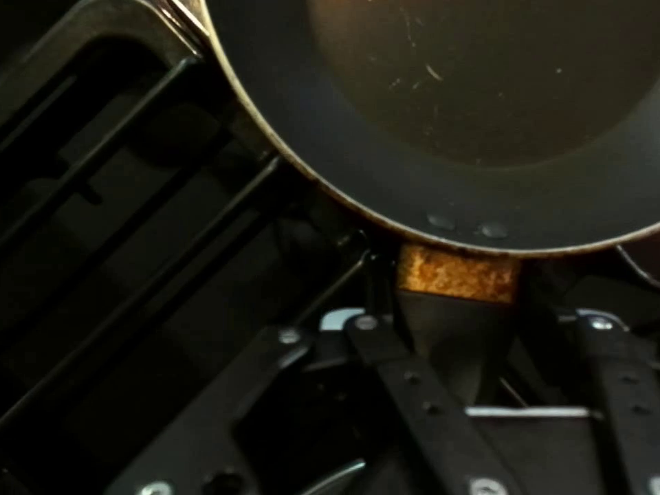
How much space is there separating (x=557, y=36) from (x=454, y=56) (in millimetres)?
37

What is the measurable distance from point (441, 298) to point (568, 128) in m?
0.081

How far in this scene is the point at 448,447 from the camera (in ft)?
0.248

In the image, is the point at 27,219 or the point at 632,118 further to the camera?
the point at 27,219

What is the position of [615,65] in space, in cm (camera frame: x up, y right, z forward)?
(6.5, 10.2, 17.5)

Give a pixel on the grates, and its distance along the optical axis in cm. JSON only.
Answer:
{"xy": [121, 309], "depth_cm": 20.0}

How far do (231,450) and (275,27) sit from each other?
13.5 centimetres

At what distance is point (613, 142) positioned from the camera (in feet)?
0.570

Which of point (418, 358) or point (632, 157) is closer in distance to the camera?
point (418, 358)

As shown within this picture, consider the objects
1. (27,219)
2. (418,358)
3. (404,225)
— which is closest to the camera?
(418,358)

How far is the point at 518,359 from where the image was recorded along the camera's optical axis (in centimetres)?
22.2

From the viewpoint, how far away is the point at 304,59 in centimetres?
17.6

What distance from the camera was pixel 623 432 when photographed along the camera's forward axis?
79 millimetres

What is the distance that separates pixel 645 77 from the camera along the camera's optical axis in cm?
17.4

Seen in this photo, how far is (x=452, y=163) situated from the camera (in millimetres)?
182

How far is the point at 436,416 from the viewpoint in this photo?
85 mm

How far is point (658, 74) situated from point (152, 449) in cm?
19.5

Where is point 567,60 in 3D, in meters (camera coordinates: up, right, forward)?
(0.067, 0.085, 0.177)
